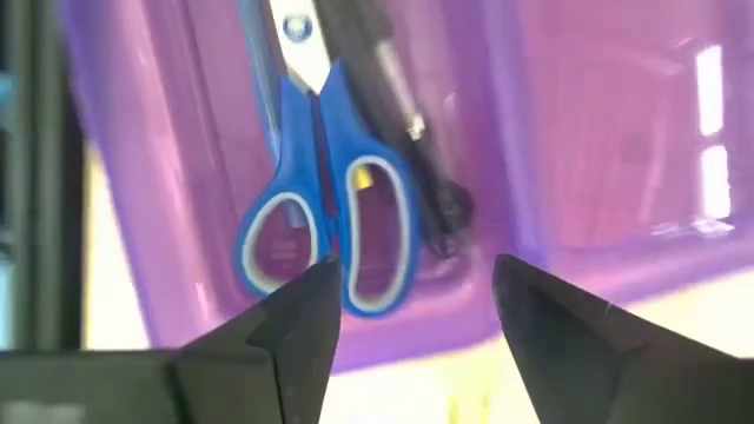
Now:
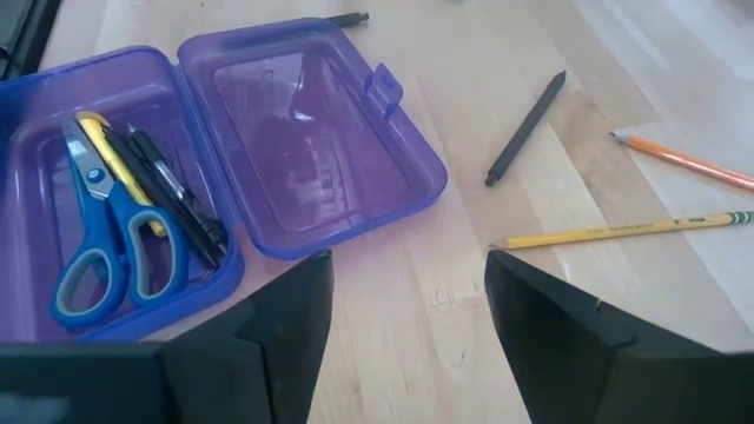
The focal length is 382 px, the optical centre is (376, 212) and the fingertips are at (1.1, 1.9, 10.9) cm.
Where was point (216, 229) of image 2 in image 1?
[460, 205]
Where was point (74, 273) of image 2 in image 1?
[261, 223]
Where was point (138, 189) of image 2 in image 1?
[352, 93]
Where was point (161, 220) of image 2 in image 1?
[391, 176]
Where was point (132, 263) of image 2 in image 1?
[346, 240]
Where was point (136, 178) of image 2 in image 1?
[348, 68]
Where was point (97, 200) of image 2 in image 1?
[296, 93]
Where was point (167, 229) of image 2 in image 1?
[397, 192]
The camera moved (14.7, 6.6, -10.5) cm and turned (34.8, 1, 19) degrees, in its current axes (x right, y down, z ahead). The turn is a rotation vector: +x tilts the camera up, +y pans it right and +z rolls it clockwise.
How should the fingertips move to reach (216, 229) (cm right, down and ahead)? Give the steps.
In image 1: (460, 205)
Lens distortion: small
Without the rotation = (460, 205) rotated by (-34.8, -1, -19) degrees = (502, 427)
Shift in x = 502 - 216 = 286 px
Pixels from centre = 502 - 376 = 126 px
Depth = (focal length × move right - pixels from centre × move ahead) / shift = (382 × 14.7 - 126 × (-10.5)) / 286 = (5615.4 - (-1323)) / 286 = 6938.4 / 286 = 24.3 cm
Right of the camera = (x - centre x) × depth / focal length = (216 - 376) × 24.3 / 382 = -10.2 cm
Down from the camera = (y - centre y) × depth / focal length = (229 - 212) × 24.3 / 382 = 1.1 cm
Offset = (right, down, depth) - fingertips = (-10.2, 1.1, 24.3) - (1.1, 1.9, 10.9) = (-11.3, -0.8, 13.4) cm
Between the fingers? no
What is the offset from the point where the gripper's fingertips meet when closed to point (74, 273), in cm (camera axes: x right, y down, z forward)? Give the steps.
In image 1: (261, 223)
Lens distortion: small
Without the rotation = (261, 223) rotated by (-34.8, -1, -19) degrees = (279, 546)
Shift in y = 546 - 273 = 273 px
Pixels from centre = 546 - 212 = 334 px
Depth = (focal length × move down - pixels from centre × move ahead) / shift = (382 × 6.6 - 334 × (-10.5)) / 273 = (2521.2 - (-3507)) / 273 = 6028.2 / 273 = 22.1 cm
Right of the camera ≈ -17.7 cm
Down from the camera ≈ 3.6 cm
Offset = (right, down, depth) - fingertips = (-17.7, 3.6, 22.1) - (1.1, 1.9, 10.9) = (-18.8, 1.7, 11.2) cm
Between the fingers? no
